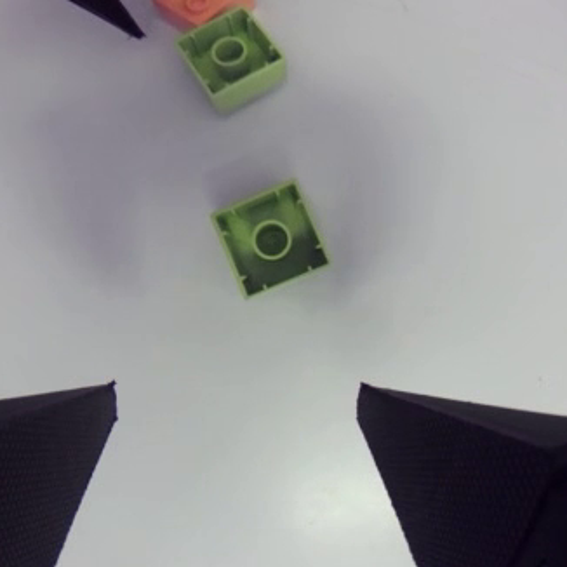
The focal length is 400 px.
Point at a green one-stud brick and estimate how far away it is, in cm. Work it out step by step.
Pixel: (266, 232)
Opposite edges: (252, 196), (287, 280)
Apparent size = √((287 − 252)² + (280 − 196)²) = 91 px
Actual size ≈ 3.1 cm
Depth = focal length × actual size / apparent size = 400 × 3.1 / 91 = 13.6 cm
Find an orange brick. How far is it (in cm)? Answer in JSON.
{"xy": [185, 14], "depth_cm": 12.9}
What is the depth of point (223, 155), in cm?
15.1
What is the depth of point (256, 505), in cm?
16.0
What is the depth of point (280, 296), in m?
0.153
